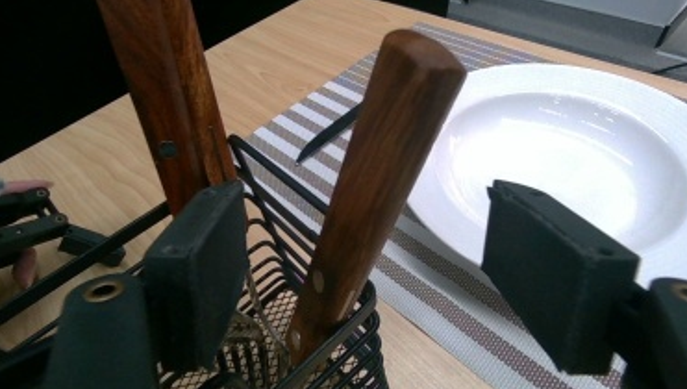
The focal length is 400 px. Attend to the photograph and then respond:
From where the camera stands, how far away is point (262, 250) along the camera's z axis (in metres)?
0.286

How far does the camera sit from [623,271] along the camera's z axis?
6.8 cm

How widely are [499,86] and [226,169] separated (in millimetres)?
262

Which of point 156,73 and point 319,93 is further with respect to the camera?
point 319,93

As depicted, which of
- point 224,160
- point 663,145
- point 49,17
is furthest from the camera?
point 49,17

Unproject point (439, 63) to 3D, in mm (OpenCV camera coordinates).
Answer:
(15, -21, 64)

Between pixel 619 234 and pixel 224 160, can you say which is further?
pixel 619 234

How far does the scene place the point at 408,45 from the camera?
6.8 cm

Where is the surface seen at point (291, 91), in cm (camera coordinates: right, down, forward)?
(-5.4, -10.7, 41.4)

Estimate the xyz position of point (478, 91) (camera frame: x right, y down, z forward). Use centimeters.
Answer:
(10.9, -8.3, 32.7)

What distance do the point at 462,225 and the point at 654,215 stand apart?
121 mm

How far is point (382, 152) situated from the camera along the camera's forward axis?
7.6 centimetres

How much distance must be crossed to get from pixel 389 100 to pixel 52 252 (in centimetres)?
32.3

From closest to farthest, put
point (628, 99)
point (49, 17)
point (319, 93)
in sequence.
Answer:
1. point (628, 99)
2. point (319, 93)
3. point (49, 17)

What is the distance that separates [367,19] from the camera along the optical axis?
503 mm

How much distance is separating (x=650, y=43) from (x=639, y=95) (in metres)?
1.512

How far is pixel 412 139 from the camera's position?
0.237ft

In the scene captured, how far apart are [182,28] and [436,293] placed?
20.1cm

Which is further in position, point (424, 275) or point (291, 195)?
point (291, 195)

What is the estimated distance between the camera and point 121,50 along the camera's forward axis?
0.115m

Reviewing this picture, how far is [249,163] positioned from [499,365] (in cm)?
24.0

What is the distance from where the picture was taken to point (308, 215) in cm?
30.1

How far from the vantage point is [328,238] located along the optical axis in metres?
0.096
